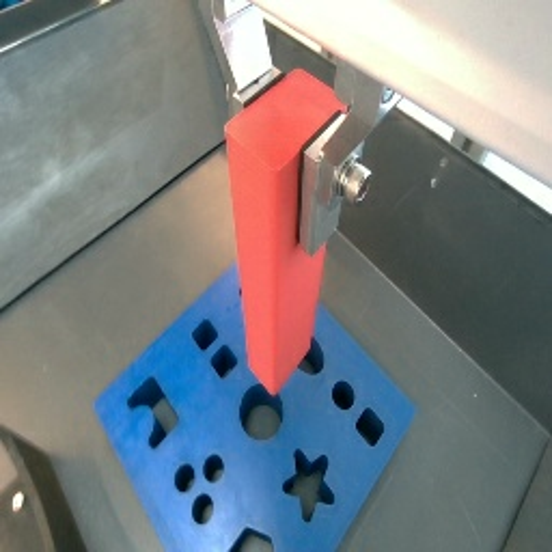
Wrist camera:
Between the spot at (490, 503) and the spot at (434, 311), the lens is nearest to the spot at (490, 503).
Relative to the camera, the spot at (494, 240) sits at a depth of thirty-five centimetres.
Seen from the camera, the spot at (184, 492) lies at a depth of thirty-two centimetres.
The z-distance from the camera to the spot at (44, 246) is forty-five centimetres.
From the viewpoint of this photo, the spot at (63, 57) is forty-five centimetres away.
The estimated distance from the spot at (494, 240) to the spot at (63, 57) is fifty-six centimetres.
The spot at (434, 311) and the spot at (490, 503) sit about sixteen centimetres from each other.
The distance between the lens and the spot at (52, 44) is forty-five centimetres.
